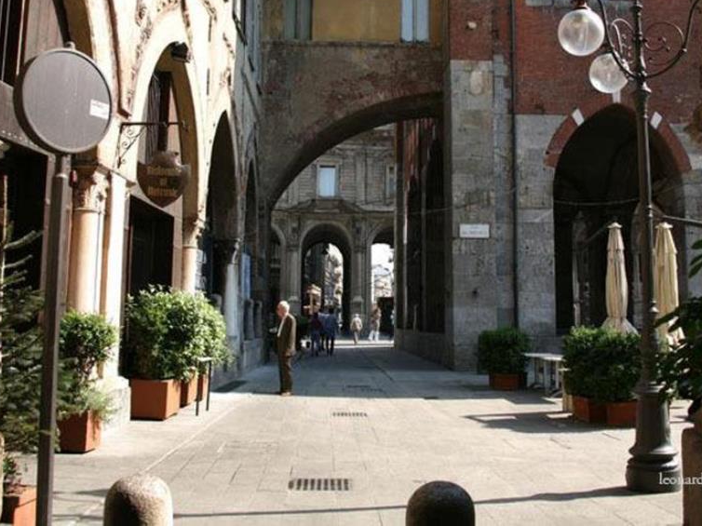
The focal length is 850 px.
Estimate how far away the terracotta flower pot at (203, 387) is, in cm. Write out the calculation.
Edges: (204, 372), (202, 401)
Actual size: about 40.4 cm
Size in the image = sqrt((204 - 202)^2 + (401 - 372)^2) = 29 px
Depth = focal length * actual size / size in the image = 850 * 40.4 / 29 = 1184.1 cm
